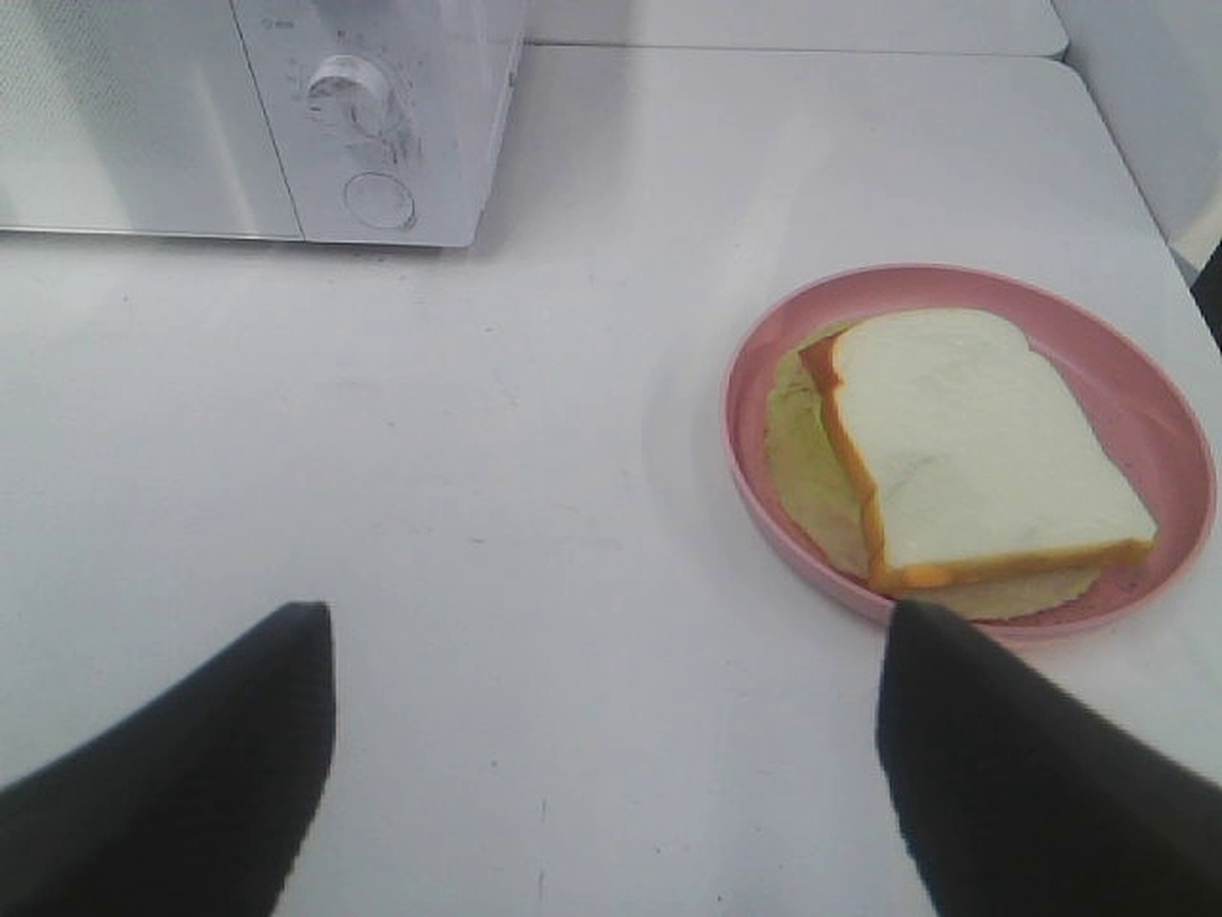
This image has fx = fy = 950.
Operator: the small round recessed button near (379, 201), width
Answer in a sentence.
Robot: That'd be about 36 mm.
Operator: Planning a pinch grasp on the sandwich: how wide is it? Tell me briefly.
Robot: Probably around 125 mm.
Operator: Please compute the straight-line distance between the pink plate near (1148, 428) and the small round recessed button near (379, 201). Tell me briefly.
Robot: ~389 mm
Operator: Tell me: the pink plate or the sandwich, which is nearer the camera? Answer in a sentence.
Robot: The closer one is the sandwich.
